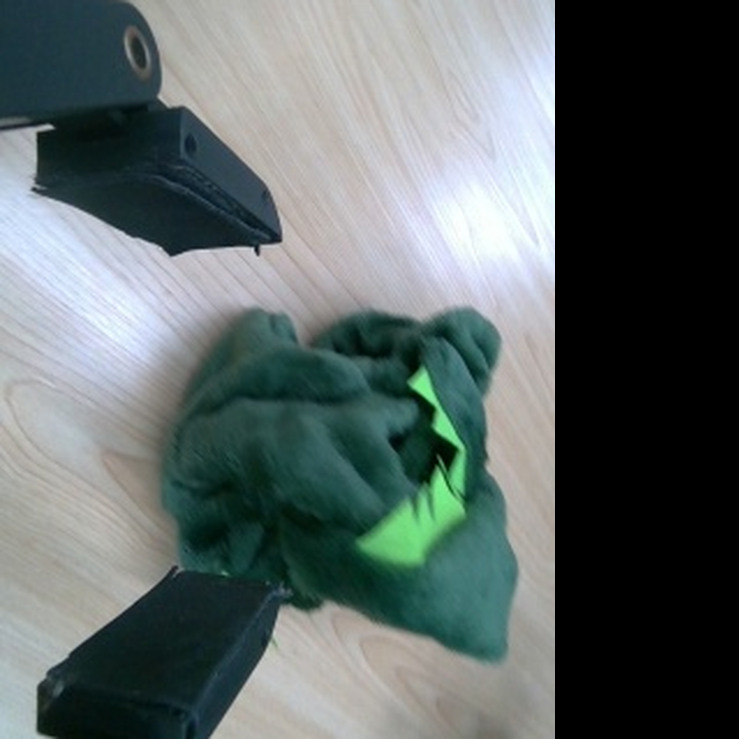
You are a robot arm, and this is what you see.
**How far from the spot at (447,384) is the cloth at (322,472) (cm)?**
6.9

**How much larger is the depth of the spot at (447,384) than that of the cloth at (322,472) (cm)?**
4.0

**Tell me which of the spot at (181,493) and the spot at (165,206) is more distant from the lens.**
spot at (181,493)

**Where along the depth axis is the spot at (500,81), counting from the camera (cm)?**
30.9

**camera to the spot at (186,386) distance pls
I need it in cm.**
21.1

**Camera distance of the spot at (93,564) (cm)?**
19.6

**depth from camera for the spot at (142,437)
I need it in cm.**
20.3

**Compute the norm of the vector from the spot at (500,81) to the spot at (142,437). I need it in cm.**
30.4

